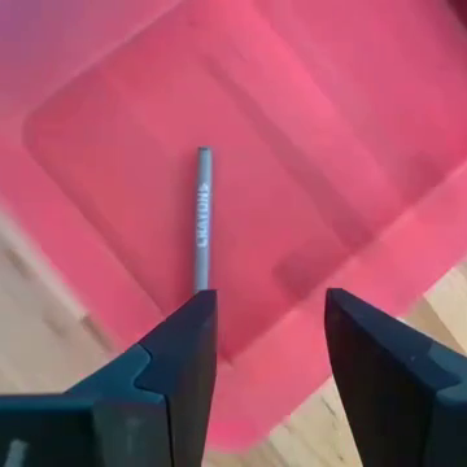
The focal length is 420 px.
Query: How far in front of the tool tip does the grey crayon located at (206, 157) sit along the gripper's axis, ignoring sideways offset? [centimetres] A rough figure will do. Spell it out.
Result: Twelve centimetres
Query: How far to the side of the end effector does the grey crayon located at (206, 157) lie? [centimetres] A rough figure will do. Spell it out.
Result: Left: three centimetres
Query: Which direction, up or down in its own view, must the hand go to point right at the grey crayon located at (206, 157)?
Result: Up
